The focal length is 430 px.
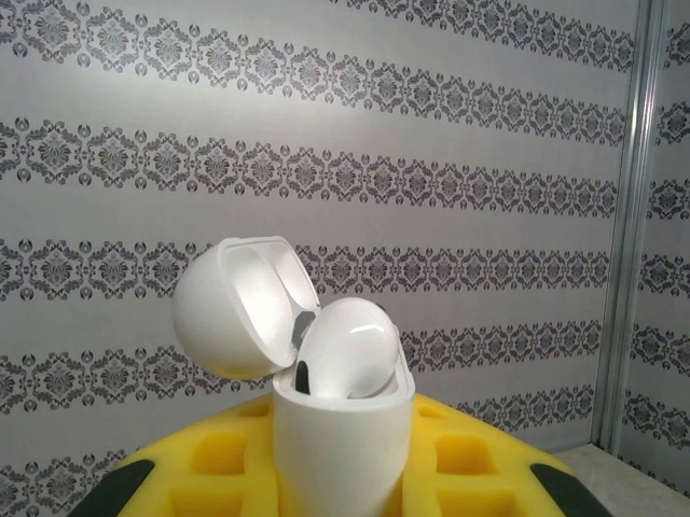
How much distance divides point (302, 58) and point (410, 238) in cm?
30.1

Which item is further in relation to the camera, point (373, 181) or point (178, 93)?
point (373, 181)

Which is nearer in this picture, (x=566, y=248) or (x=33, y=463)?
(x=33, y=463)

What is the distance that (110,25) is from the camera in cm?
48.8

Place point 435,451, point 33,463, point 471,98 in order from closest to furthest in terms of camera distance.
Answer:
point 435,451
point 33,463
point 471,98

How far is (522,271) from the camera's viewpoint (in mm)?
748

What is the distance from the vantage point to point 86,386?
51.8 cm

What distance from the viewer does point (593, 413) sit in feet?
2.80

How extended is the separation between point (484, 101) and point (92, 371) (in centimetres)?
68.9

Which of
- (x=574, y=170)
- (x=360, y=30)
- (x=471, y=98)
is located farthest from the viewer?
(x=574, y=170)

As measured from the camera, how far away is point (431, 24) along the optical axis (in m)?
0.64

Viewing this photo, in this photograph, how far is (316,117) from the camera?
1.925 ft

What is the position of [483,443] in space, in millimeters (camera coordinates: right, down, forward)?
(24, 30, 69)

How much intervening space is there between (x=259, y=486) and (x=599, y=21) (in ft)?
3.15

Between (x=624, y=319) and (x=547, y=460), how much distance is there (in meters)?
0.91

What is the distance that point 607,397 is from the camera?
835mm

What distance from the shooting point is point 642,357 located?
79.2 centimetres

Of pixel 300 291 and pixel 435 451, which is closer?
pixel 435 451

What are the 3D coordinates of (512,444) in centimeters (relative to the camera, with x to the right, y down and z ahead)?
(2.8, 2.9, 6.8)

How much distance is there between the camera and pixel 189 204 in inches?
21.23

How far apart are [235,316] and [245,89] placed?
1.804ft

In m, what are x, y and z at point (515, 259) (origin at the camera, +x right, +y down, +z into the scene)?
(0.311, -0.005, 0.739)

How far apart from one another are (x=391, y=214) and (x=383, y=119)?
0.463 ft
